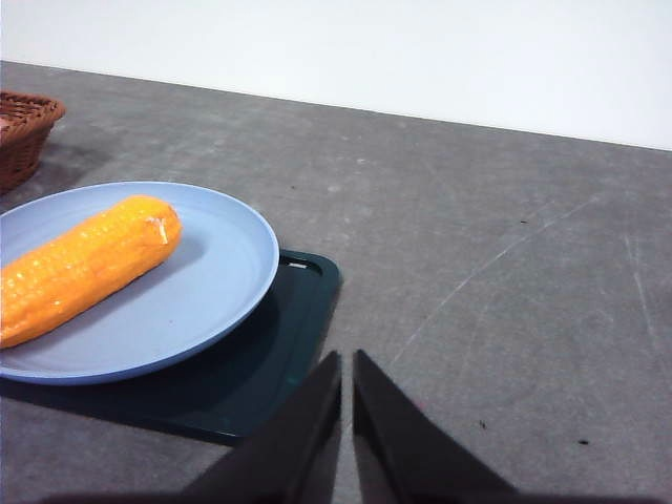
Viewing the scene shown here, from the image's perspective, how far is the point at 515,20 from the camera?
2.055 ft

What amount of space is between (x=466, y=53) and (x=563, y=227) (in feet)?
1.068

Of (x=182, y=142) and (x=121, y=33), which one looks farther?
(x=121, y=33)

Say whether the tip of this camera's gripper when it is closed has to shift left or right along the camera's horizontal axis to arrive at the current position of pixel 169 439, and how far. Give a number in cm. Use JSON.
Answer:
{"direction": "left", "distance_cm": 8.6}

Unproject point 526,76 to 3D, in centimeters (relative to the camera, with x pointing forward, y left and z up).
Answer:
(65.9, -25.2, 24.2)

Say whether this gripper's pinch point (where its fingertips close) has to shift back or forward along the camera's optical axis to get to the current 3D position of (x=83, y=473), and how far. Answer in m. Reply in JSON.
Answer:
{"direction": "forward", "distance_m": 0.088}

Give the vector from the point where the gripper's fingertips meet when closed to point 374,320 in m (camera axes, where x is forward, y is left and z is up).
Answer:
(0.194, -0.019, -0.018)

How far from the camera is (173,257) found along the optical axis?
34.5cm

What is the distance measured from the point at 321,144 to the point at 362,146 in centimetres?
5.1

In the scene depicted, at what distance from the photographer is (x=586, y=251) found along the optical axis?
419 millimetres

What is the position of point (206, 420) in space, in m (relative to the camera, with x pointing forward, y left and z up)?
(0.234, 0.068, -0.084)

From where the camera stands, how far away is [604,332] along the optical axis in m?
0.327

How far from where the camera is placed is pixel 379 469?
0.264 feet

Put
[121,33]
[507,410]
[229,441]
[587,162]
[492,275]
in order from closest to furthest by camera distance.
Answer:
1. [229,441]
2. [507,410]
3. [492,275]
4. [587,162]
5. [121,33]

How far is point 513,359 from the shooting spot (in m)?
0.298

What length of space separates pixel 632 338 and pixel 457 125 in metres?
0.444

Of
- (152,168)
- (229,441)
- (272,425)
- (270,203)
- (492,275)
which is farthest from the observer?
(152,168)

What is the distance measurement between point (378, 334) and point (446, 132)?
43.5 cm

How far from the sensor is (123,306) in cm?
29.9

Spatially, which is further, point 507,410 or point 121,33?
point 121,33

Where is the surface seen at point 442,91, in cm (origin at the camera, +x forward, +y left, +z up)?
(68.6, -14.2, 23.0)

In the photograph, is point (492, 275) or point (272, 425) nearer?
point (272, 425)

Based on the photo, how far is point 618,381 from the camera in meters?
0.289

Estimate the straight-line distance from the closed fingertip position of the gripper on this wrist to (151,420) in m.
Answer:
0.155

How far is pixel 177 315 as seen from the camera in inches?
11.68

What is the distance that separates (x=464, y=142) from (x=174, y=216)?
17.12 inches

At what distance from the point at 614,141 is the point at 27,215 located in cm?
71.5
